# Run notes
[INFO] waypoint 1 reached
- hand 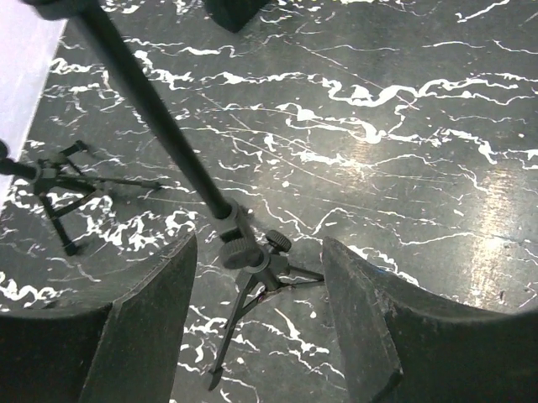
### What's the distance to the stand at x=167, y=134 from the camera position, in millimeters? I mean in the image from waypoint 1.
120

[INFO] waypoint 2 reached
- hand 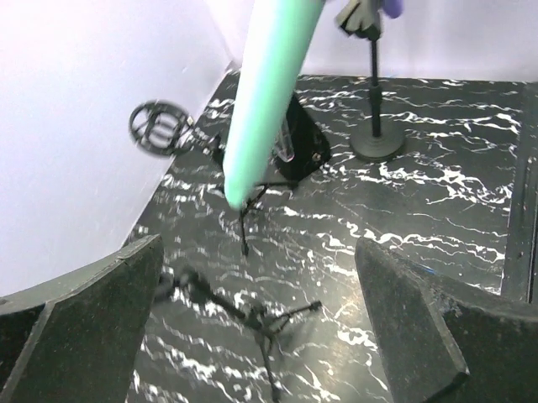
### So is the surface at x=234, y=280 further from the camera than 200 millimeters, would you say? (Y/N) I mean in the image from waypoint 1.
Y

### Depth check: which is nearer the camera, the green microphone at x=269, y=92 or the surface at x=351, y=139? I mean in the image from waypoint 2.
green microphone at x=269, y=92

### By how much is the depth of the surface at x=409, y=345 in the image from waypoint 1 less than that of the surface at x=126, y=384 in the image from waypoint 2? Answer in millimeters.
48

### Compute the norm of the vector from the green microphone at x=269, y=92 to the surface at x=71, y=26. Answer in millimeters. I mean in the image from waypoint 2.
563

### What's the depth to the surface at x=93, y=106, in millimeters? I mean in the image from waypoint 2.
628

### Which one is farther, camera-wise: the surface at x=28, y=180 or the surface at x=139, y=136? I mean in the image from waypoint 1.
surface at x=139, y=136

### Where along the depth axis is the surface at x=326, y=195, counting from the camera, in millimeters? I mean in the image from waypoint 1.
339

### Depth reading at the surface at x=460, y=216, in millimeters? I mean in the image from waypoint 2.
547

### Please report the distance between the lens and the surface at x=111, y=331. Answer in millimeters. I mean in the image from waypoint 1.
67

